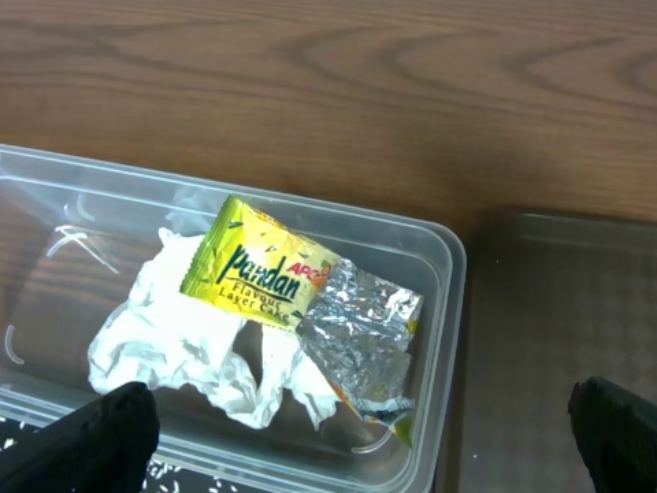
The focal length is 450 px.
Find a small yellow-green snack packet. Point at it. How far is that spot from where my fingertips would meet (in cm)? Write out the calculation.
Where the fingertips would meet: pixel (356, 404), depth ≈ 9.5 cm
Small yellow-green snack packet: pixel (258, 273), depth ≈ 24.1 cm
Ahead = object depth − fingertip depth = 24.1 − 9.5 = 14.6 cm
Right of the fingertips ≈ -5.5 cm
Down from the fingertips ≈ -2.0 cm
Distance = √(ahead² + right² + down²) = √(14.6² + (-5.5)² + (-2.0)²) = 15.7 cm
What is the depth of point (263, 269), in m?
0.242
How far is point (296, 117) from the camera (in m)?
0.376
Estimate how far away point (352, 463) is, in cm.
27.3
